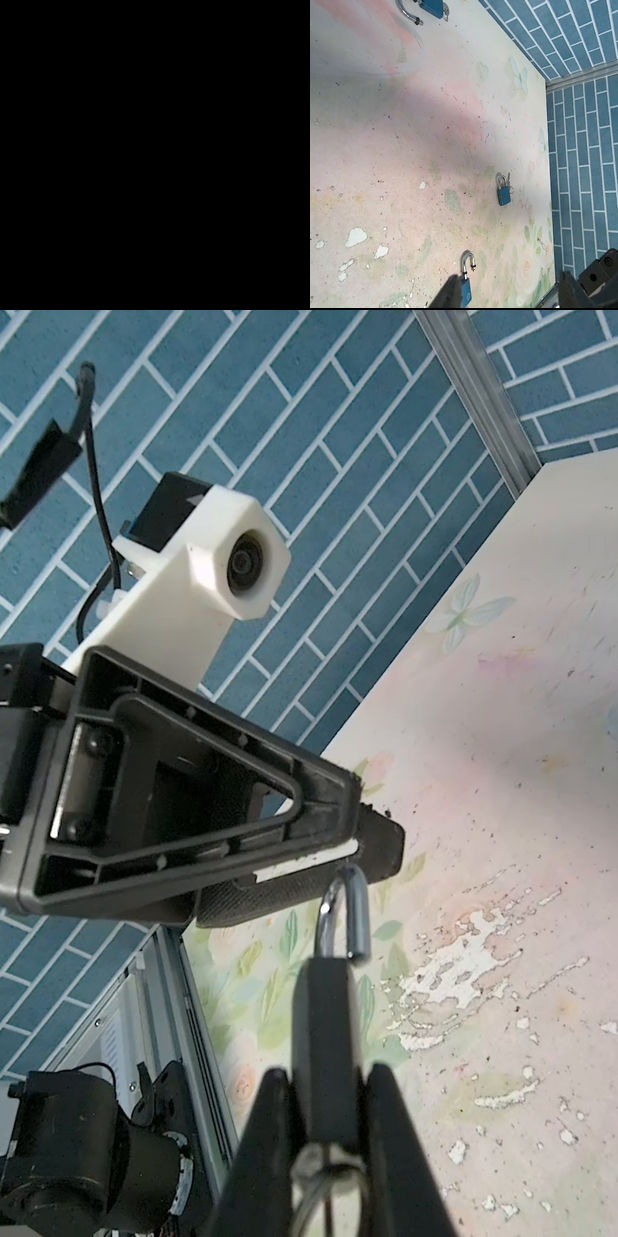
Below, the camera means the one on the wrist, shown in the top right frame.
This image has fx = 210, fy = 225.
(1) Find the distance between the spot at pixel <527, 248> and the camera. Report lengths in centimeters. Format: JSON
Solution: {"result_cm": 54}
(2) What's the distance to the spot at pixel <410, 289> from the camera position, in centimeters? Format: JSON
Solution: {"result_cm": 30}
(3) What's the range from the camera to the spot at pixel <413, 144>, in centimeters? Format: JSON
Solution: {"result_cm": 33}
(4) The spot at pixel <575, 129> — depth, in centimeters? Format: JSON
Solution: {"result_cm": 74}
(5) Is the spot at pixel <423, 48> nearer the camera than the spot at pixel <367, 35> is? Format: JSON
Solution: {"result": false}
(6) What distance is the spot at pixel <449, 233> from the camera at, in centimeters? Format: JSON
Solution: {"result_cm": 36}
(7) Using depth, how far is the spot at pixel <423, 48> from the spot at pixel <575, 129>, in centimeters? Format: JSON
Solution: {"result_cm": 62}
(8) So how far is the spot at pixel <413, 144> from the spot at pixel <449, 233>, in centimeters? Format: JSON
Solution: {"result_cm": 15}
